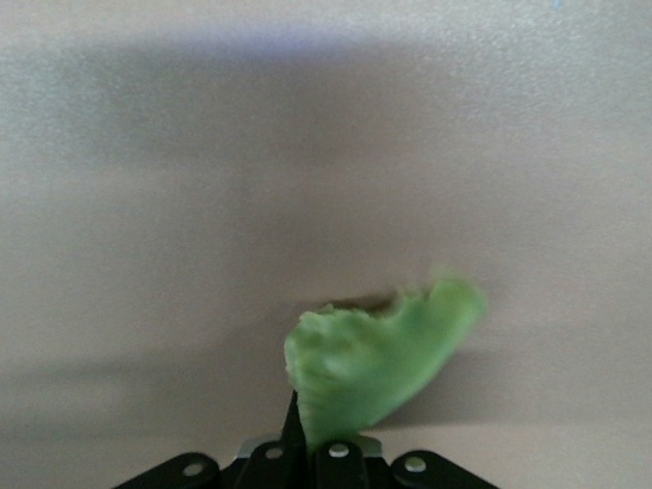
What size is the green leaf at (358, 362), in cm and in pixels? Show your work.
Physical span ≈ 6.0 cm
Edges: (292, 387), (478, 319)
Span in the image = sqrt((478 - 292)^2 + (387 - 319)^2) = 198 px
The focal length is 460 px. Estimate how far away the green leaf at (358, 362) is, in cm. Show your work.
Distance = focal length * physical span / span in the image = 460 * 6.0 / 198 = 13.9 cm
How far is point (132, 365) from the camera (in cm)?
15.4
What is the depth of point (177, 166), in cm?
13.0
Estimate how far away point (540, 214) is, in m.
0.13
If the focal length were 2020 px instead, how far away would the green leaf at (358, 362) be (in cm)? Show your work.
Distance = focal length * physical span / span in the image = 2020 * 6.0 / 198 = 61.2 cm
